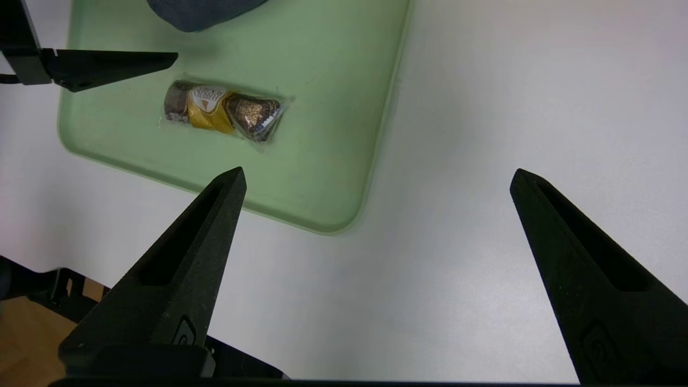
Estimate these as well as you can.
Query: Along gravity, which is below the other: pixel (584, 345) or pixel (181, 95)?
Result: pixel (181, 95)
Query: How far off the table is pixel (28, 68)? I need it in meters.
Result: 0.148
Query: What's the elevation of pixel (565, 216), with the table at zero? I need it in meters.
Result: 0.191
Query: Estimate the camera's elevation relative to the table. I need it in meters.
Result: 0.289
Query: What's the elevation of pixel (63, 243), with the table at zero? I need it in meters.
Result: 0.000
